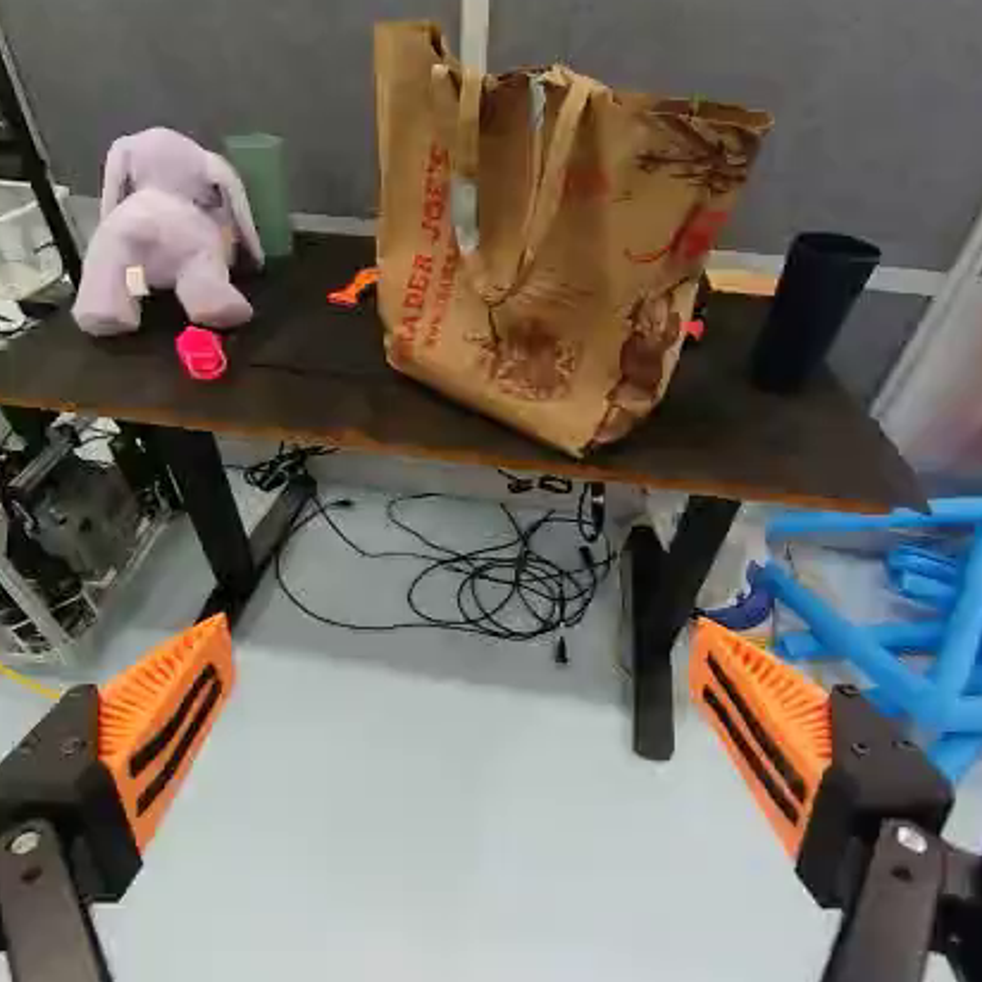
Return the name of the smaller real object: the bag near [554, 208] or the black cylindrical cup.
A. the bag
B. the black cylindrical cup
B.

Relative to the bag near [554, 208], which way is the black cylindrical cup in the photo: right or left?
A. right
B. left
A.

